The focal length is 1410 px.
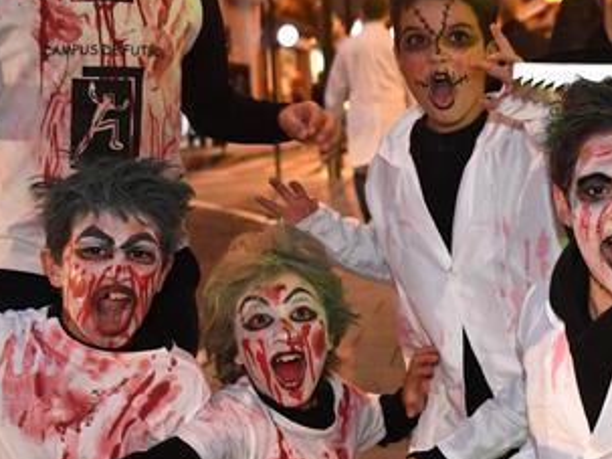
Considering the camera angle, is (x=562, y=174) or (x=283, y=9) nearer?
(x=562, y=174)

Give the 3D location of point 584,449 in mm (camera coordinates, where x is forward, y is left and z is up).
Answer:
(2482, -498, -396)

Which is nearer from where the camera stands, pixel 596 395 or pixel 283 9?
pixel 596 395

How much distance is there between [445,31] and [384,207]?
0.46 m

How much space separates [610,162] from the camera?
256 centimetres

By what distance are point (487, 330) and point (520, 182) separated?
35cm

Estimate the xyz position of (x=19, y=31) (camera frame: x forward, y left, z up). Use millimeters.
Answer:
(3076, 589, 411)

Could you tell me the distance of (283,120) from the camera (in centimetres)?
334

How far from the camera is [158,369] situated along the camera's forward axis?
3.02m

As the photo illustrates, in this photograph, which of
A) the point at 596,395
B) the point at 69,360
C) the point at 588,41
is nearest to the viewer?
the point at 596,395

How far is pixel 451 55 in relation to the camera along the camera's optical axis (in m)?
3.32

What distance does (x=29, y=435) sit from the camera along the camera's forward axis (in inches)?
116

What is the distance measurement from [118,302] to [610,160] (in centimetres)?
105

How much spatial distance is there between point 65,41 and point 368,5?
23.5ft

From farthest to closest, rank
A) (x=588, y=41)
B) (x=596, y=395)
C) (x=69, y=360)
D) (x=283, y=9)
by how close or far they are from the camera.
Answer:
(x=283, y=9) → (x=588, y=41) → (x=69, y=360) → (x=596, y=395)

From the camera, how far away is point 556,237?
3.20m

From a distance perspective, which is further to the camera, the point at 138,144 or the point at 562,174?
the point at 138,144

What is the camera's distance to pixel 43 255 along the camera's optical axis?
3.07 metres

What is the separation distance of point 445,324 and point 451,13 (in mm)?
731

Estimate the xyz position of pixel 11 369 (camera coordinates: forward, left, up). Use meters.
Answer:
(2.96, 0.59, -0.28)

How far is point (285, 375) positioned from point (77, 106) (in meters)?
0.73

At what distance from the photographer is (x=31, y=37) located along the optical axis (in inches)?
121

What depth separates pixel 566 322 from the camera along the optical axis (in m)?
2.57
